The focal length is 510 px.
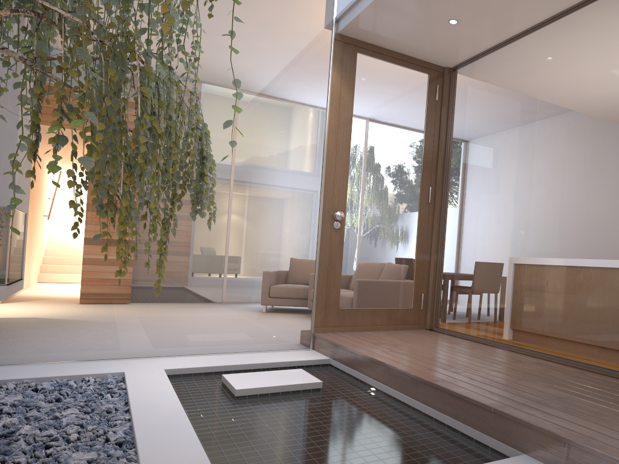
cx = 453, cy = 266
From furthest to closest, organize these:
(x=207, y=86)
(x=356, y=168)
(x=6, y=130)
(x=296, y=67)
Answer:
(x=356, y=168) → (x=296, y=67) → (x=207, y=86) → (x=6, y=130)

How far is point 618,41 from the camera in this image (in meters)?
3.21

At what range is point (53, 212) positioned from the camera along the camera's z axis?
3.18m

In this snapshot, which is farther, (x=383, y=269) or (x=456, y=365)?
(x=383, y=269)

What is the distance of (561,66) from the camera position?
360cm

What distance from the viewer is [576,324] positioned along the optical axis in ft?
11.0

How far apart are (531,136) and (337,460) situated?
270cm

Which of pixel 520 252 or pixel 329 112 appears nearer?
pixel 520 252

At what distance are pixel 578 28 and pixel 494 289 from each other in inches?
77.7

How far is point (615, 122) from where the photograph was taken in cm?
319

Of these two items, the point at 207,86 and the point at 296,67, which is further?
the point at 296,67

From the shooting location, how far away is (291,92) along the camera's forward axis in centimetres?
398

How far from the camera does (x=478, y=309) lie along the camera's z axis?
4.23 m

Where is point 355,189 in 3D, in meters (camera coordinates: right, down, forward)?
(-0.84, -0.65, 4.32)

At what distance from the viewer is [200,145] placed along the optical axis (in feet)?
5.93

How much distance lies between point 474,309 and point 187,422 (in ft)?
8.05

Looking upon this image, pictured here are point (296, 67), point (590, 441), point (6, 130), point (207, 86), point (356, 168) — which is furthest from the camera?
point (356, 168)

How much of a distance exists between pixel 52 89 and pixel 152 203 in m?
0.64

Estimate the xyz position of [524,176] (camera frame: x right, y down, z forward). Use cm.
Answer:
(53, -69, 386)

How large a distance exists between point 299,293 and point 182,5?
315 cm

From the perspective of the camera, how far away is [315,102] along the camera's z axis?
4091 mm

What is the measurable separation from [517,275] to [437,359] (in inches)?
38.3

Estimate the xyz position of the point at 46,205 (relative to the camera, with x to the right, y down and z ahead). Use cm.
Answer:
(-254, -38, 316)
